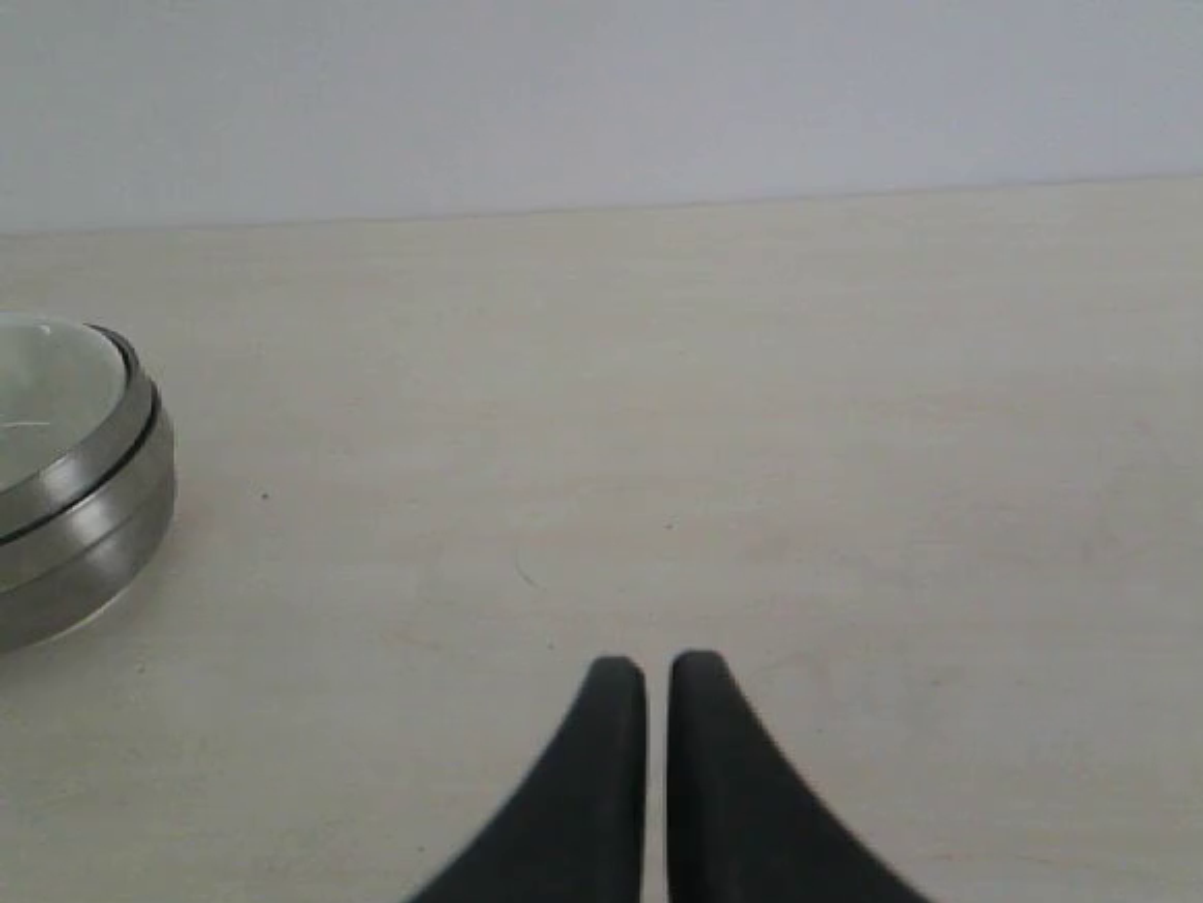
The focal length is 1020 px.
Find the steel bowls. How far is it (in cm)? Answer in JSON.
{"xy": [83, 529], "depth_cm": 35.8}
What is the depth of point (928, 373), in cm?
48.2
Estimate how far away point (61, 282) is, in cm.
65.2
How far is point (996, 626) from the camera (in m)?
0.352
